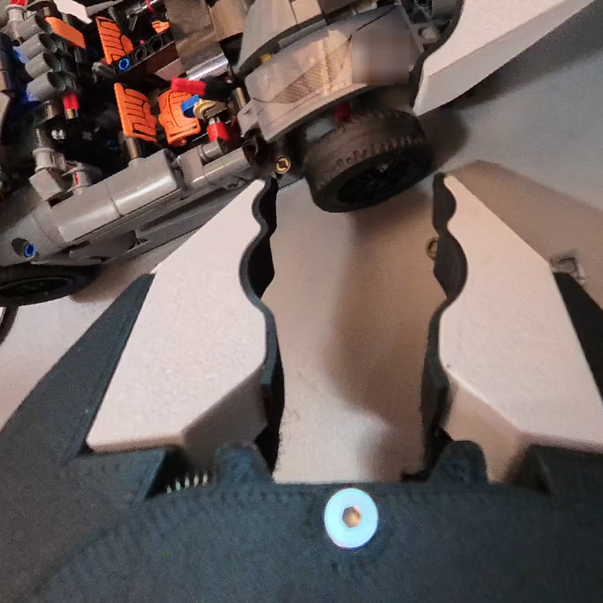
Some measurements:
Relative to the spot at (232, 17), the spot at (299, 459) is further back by 40 mm.
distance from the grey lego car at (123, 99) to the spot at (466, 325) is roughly 155 mm
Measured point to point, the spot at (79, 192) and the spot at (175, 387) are 112 mm apart.
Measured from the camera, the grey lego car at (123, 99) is 163 mm away.
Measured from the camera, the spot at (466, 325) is 78 mm away.
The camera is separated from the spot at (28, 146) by 158 mm.
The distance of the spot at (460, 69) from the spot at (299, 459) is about 145 mm.
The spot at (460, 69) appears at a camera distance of 97 mm.
